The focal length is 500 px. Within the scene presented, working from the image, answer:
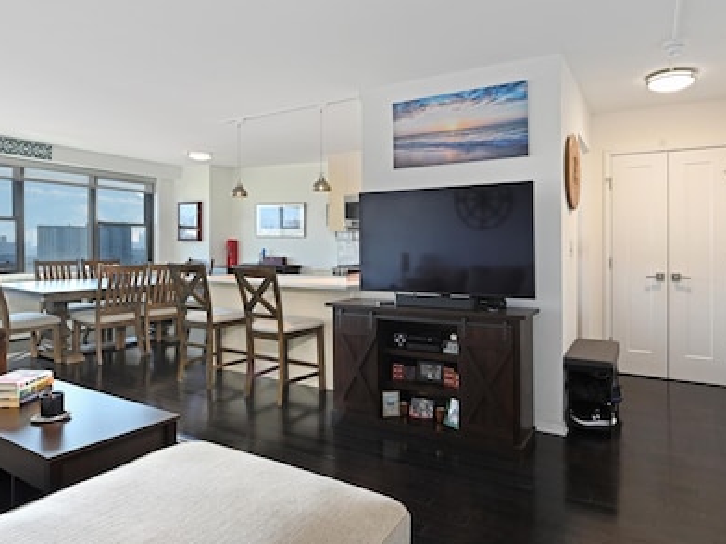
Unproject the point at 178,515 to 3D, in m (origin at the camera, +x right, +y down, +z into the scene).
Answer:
(-0.45, 0.59, 1.29)

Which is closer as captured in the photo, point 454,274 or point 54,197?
point 454,274

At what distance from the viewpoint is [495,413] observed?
304cm

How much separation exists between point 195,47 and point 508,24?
6.40 feet

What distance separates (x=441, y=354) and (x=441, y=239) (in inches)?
30.1

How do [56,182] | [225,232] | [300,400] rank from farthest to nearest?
1. [225,232]
2. [56,182]
3. [300,400]

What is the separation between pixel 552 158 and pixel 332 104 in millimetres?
2130

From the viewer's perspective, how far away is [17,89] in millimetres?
4091

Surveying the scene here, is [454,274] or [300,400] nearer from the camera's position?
[454,274]

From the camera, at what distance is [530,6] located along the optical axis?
98.8 inches

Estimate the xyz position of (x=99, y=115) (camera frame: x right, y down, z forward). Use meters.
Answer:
(-2.57, -1.55, 4.92)

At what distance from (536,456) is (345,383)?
1.34 metres

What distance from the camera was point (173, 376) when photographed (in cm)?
462

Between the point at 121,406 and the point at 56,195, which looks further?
the point at 56,195

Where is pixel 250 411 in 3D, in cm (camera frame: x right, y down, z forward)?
(-79, 99, 370)

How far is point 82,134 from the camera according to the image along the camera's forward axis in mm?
5802

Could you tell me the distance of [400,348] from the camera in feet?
11.4

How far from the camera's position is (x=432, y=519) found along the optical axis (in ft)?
7.52

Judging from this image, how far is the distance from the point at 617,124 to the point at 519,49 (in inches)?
76.7

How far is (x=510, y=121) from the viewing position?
3316 millimetres

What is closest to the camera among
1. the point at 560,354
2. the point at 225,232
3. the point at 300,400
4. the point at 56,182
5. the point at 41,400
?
the point at 41,400

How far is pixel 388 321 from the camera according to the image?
350 cm

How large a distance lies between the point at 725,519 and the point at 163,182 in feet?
25.9
